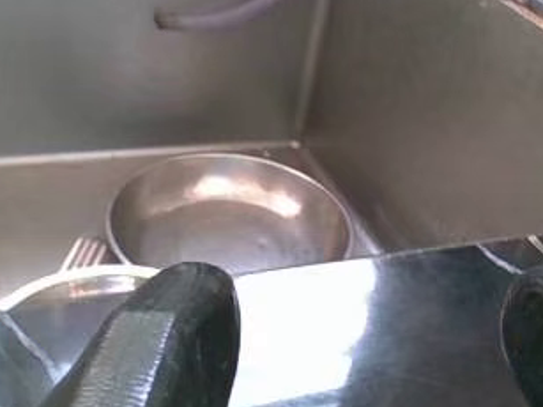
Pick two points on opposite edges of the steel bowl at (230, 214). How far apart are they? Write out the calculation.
Real size ≈ 17.1 cm
Edge pixels: (110, 214), (345, 214)
Size in the image = 345 − 110 = 235 px
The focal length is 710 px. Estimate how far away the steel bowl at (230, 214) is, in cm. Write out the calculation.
Depth = focal length × real size ÷ size in the image = 710 × 17.1 ÷ 235 = 51.7 cm
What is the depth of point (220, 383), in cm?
9.0
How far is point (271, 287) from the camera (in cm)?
15.7
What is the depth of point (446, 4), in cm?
45.4
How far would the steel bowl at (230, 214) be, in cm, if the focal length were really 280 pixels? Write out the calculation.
Depth = focal length × real size ÷ size in the image = 280 × 17.1 ÷ 235 = 20.4 cm
